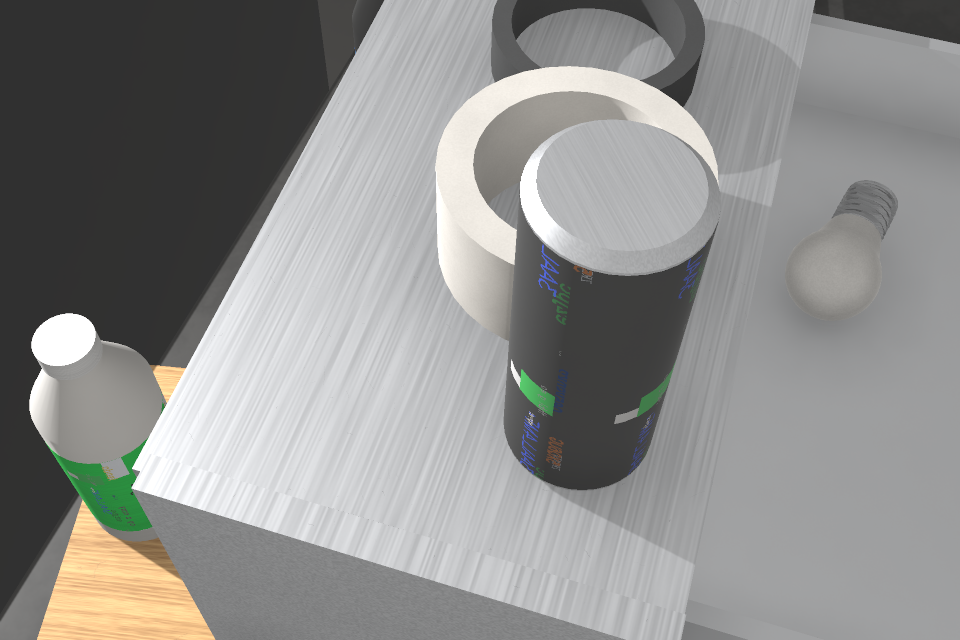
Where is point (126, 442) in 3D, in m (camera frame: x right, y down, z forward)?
(-0.180, 0.062, 0.571)

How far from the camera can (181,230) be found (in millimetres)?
1378

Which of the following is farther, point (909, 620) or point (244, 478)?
point (909, 620)

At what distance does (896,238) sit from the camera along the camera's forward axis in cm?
55.8

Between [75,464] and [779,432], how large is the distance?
352mm

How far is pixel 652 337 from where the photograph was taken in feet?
1.014

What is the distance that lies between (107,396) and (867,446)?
14.21 inches

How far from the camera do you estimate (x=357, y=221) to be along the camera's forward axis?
0.455 metres

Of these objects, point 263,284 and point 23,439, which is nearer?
point 263,284

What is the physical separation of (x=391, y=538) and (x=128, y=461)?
0.844 ft

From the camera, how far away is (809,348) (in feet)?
1.709

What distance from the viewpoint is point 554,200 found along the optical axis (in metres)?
0.288

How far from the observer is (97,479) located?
1.935 feet

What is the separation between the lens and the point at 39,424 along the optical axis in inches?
22.21

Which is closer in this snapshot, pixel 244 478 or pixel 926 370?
pixel 244 478

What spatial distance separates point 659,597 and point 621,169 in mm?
152

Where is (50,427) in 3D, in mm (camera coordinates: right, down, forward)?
(-215, 54, 559)
